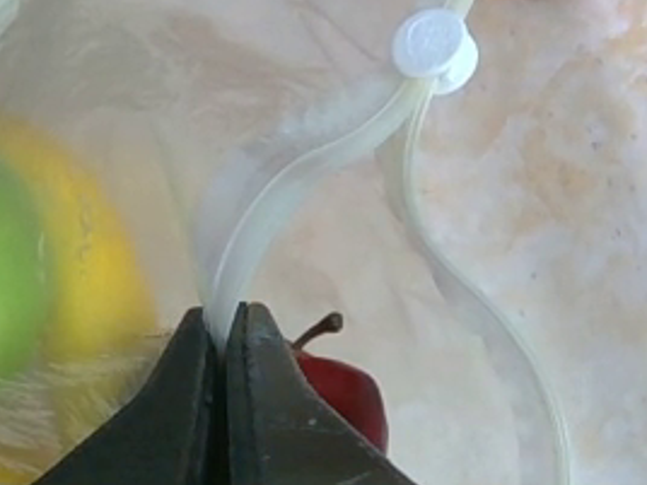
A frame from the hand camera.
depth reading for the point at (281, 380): 116 millimeters.
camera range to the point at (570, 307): 468 millimeters.
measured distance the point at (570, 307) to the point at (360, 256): 106 millimeters.
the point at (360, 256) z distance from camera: 422 millimeters.
